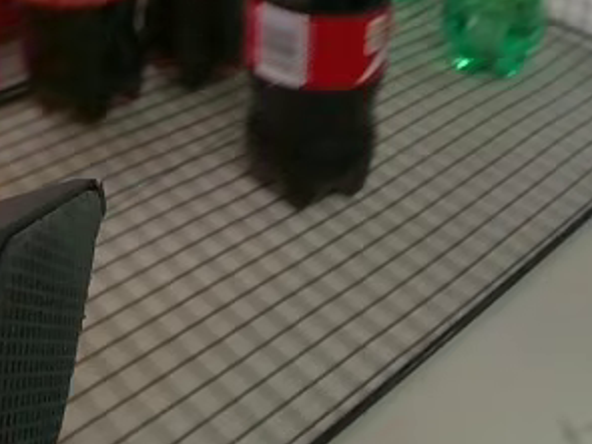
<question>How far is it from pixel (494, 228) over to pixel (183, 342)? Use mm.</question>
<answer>146 mm</answer>
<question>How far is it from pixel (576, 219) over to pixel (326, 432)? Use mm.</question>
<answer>162 mm</answer>
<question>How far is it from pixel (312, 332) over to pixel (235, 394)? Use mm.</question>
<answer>39 mm</answer>
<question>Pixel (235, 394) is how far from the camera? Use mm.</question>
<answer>281 mm</answer>
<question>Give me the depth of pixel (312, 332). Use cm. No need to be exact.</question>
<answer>30 cm</answer>
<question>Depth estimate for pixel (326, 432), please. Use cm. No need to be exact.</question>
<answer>27 cm</answer>
